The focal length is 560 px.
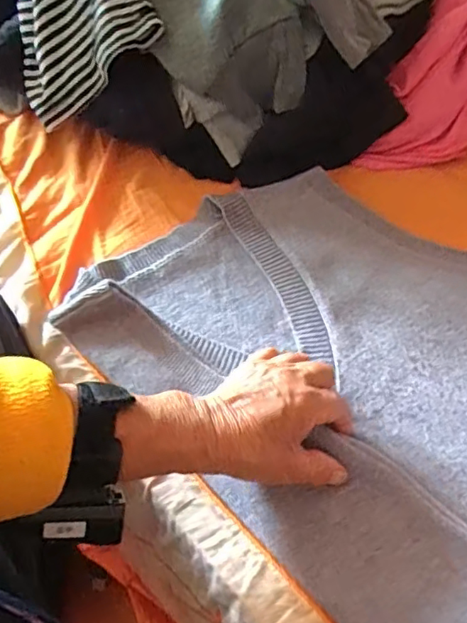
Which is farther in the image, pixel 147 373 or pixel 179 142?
pixel 179 142

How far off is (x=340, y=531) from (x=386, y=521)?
0.108ft

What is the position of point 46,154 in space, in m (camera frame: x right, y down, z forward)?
(-0.195, -0.164, 0.621)

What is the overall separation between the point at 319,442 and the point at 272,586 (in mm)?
102

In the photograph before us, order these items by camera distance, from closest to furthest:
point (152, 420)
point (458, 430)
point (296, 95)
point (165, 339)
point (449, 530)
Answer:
point (152, 420), point (449, 530), point (458, 430), point (165, 339), point (296, 95)

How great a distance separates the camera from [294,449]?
0.37 meters

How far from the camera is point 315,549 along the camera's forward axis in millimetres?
379

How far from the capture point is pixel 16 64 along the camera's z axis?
0.57 metres

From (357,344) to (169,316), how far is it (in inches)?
6.55

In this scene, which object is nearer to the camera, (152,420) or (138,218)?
(152,420)

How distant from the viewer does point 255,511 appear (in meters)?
0.40

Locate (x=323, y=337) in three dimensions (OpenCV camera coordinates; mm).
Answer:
(79, 23, 483)

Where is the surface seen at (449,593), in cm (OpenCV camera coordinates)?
(14.2, 18.5, 35.1)

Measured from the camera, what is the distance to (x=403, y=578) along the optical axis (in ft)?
1.18

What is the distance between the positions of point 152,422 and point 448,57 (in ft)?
1.70

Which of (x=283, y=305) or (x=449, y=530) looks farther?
(x=283, y=305)

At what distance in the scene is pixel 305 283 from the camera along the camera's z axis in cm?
51.4

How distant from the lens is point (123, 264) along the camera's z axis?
53.4cm

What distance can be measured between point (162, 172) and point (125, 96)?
3.23 inches

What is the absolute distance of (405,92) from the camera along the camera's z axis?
608mm

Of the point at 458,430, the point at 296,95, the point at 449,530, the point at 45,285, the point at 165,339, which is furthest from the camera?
the point at 296,95

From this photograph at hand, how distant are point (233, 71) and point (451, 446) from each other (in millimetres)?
397

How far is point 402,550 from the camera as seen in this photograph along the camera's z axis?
36.9cm
